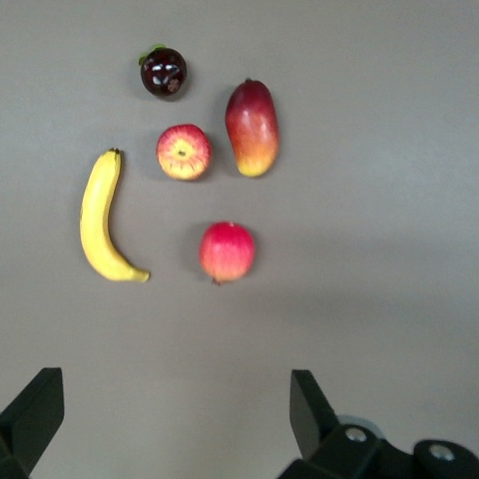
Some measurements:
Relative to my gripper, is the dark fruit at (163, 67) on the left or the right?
Left for the dark fruit at (163, 67).
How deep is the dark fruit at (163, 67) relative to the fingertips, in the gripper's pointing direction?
About 34.5 cm along the axis.
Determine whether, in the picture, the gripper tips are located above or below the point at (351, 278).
In the picture, the gripper tips are below the point at (351, 278).
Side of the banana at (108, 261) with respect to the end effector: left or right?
I'd say left.
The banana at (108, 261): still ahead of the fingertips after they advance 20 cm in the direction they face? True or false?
true
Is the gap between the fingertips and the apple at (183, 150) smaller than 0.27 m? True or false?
false
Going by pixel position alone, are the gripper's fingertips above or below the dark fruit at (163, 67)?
In the shot, the gripper's fingertips are below the dark fruit at (163, 67).
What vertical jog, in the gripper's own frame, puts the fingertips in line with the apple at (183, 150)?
Shift 15.1 cm up.
